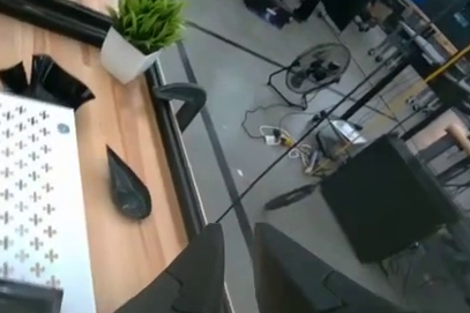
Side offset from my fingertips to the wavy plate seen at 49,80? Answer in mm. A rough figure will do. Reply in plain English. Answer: Probably 211 millimetres to the left.
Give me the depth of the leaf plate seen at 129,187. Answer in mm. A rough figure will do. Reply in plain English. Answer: Approximately 449 millimetres.
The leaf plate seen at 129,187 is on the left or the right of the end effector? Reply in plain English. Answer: Left, that's it.
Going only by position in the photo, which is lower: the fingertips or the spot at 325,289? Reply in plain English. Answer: In the photo, the spot at 325,289 appears lower than the fingertips.
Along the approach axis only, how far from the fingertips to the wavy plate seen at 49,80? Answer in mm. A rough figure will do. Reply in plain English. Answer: It's 385 millimetres.
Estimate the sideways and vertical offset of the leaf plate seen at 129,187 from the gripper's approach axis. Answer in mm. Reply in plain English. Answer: Move 104 millimetres to the left and 117 millimetres down.
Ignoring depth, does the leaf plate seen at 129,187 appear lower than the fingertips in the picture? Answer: No.
